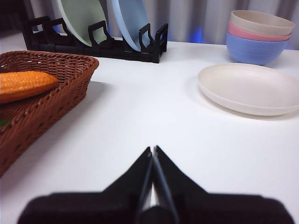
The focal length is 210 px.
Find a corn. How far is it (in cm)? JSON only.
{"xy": [25, 84], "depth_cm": 34.1}
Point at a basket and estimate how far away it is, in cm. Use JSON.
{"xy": [52, 100], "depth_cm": 27.2}
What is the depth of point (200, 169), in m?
0.262
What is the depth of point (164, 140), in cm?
30.6
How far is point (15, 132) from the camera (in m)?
0.220
